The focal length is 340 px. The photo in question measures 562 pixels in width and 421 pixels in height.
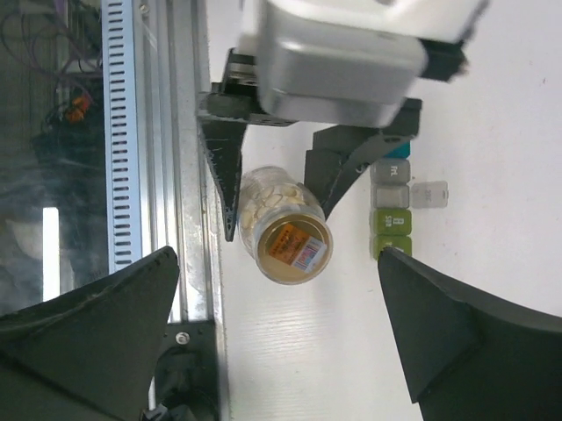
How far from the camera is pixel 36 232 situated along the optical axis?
15.27 inches

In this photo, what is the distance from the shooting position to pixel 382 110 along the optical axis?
98 mm

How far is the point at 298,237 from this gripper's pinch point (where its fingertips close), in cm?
1.9

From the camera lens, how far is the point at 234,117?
0.135 metres

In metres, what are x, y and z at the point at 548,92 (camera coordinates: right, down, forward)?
(0.325, -0.148, 0.414)

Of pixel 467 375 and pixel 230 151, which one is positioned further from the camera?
pixel 230 151

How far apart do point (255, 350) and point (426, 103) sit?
352 mm

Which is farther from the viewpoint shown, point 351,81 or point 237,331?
point 237,331

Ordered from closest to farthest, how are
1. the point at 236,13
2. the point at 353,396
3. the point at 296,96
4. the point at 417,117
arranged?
the point at 296,96
the point at 417,117
the point at 353,396
the point at 236,13

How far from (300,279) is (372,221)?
243mm

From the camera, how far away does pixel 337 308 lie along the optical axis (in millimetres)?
386

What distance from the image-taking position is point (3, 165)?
1.295 ft

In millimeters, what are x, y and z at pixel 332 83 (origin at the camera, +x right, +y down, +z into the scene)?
(13, -33, 87)

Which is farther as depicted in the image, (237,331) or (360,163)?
(237,331)

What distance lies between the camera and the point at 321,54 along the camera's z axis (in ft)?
0.264

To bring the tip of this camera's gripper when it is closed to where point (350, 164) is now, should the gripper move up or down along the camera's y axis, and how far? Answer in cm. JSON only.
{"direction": "up", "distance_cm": 4.4}

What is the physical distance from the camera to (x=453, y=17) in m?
0.085

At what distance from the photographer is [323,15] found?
80 millimetres

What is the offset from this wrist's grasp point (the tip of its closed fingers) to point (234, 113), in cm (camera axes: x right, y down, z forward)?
(-1.7, -5.7, -1.4)

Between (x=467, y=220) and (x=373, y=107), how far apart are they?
359 mm

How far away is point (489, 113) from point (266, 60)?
1.374 ft

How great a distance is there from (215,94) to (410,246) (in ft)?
0.992

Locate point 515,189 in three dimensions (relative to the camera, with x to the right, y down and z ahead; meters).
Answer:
(0.277, -0.028, 0.402)

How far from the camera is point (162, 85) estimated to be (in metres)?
0.406

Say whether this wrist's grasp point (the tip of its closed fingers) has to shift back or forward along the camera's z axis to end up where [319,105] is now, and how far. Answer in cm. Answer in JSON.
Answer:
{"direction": "back", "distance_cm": 5.6}

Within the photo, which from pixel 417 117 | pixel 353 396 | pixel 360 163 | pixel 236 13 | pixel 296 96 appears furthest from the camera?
pixel 236 13

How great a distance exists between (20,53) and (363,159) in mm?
455
